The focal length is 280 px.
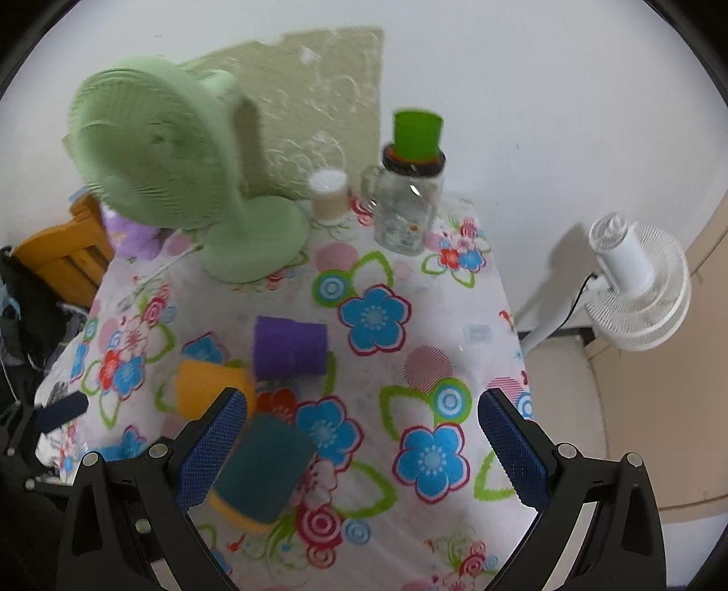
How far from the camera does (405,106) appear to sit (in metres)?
0.315

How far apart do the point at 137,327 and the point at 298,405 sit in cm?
29.4

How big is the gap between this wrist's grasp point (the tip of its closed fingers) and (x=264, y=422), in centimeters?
14.4

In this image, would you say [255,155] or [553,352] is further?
[553,352]

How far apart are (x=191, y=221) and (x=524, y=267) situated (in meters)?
0.712

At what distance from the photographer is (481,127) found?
33.4cm

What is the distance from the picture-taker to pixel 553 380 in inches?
39.42

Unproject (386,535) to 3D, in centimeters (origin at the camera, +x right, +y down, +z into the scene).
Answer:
(2.4, 22.0, 20.9)

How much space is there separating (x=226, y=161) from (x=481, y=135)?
37.2 centimetres

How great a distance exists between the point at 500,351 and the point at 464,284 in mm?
101

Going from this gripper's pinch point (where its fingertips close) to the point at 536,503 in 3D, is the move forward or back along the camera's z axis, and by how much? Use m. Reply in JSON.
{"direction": "back", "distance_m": 0.073}

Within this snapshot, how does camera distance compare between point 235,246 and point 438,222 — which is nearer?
point 235,246

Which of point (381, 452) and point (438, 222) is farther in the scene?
point (438, 222)

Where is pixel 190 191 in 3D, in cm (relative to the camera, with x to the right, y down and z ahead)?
(-14.6, -10.2, 19.1)

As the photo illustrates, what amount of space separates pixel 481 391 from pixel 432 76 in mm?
407

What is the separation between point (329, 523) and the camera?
0.709ft

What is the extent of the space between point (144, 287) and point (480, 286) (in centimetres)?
52.4

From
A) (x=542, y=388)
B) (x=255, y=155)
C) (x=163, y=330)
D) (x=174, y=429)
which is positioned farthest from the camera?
(x=542, y=388)

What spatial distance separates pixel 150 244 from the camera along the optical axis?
37.9 cm

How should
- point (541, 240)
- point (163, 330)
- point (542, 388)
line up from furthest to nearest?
point (542, 388), point (541, 240), point (163, 330)

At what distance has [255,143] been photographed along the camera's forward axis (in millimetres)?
352

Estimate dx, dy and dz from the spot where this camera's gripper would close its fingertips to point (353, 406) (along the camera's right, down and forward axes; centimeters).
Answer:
(-1.0, 6.2, 15.0)

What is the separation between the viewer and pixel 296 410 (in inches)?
10.93

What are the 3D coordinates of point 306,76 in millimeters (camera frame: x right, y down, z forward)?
(-73, -312, 268)

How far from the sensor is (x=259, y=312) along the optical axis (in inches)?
13.33

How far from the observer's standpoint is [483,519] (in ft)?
0.687

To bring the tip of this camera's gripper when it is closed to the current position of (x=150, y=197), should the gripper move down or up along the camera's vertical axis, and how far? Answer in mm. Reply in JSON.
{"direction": "up", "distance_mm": 136}
